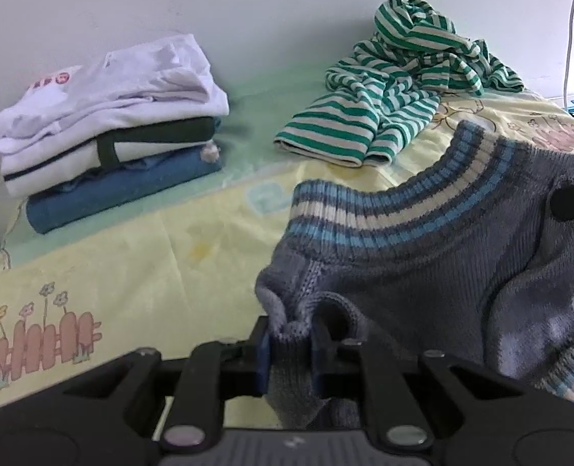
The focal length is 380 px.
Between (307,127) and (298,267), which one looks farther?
(307,127)

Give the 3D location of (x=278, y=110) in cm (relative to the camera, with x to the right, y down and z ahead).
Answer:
(-1.2, -16.2, 48.7)

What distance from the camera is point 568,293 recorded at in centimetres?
18.0

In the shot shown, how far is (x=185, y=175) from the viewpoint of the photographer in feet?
1.271

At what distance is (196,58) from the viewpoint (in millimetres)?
384

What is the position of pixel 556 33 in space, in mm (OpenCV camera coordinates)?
(662, -498, 662)

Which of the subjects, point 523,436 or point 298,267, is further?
point 298,267

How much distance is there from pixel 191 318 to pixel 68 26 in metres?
0.417

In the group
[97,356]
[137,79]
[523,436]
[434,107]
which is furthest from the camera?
[434,107]

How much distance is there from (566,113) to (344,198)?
1.586 ft

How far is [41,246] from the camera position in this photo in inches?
13.57

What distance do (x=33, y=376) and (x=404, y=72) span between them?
545 mm

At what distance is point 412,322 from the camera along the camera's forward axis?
181 millimetres

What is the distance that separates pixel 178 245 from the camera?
0.327 m

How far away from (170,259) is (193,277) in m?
0.032

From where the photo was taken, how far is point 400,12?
0.465 meters

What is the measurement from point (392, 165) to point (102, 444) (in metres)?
0.371

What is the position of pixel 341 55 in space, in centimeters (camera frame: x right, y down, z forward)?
(8.5, -28.6, 55.9)

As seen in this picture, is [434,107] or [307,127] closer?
[307,127]

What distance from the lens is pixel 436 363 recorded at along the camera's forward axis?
86 mm

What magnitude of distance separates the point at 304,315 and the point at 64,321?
0.239 metres

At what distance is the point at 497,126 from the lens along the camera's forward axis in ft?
1.368

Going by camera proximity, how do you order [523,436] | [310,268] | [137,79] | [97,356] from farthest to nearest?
[137,79], [97,356], [310,268], [523,436]
